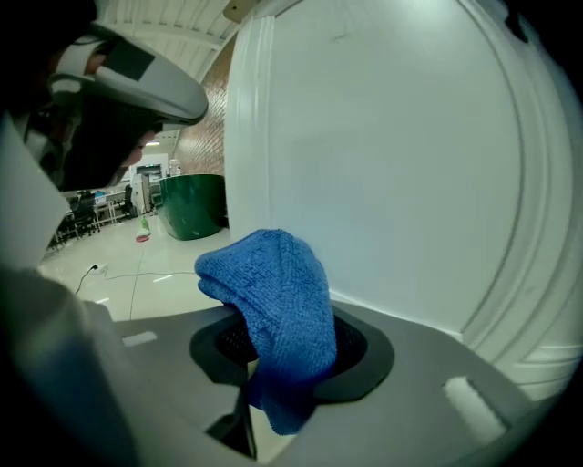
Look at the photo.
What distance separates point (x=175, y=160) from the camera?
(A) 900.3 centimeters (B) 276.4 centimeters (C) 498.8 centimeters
B
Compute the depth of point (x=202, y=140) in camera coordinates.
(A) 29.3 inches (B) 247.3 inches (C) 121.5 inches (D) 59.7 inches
D
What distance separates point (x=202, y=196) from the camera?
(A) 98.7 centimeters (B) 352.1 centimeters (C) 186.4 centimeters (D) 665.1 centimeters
A
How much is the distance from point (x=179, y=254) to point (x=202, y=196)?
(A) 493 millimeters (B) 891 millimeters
A
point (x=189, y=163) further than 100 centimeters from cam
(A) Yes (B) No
A
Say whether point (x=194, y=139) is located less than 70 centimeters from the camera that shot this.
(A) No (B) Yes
A
